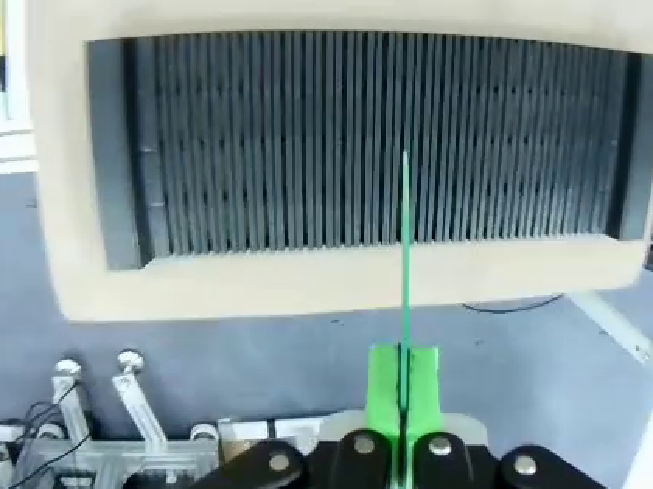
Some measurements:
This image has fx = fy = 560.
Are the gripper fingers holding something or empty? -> They're closed on a thin green strip.
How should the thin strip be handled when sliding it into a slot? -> Gently, lined up with the slot
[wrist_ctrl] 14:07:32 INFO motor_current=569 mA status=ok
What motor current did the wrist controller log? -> It logged a motor current of 569 mA.
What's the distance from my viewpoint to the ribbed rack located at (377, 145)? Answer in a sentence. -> Looking through the camera, the ribbed rack located at (377, 145) is about 0.436m away.
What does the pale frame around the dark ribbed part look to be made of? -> Wood, or something wood-like
